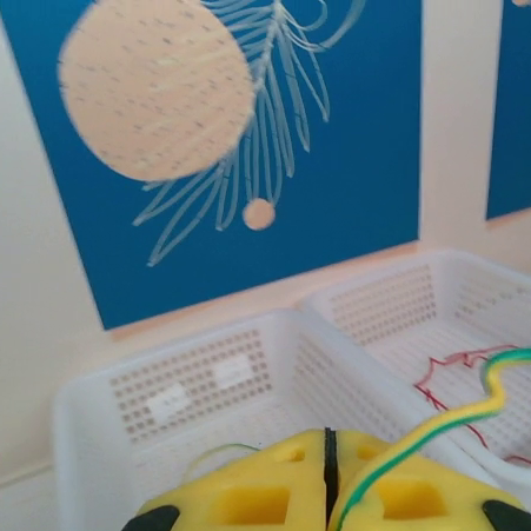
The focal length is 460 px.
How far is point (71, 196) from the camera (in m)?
0.428
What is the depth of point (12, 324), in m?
0.443
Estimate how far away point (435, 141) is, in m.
0.600
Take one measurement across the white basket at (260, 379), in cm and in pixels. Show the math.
Physical size ≈ 27.4 cm
Opposite edges: (58, 481), (366, 355)
Apparent size = √((366 - 58)² + (481 - 355)²) = 333 px
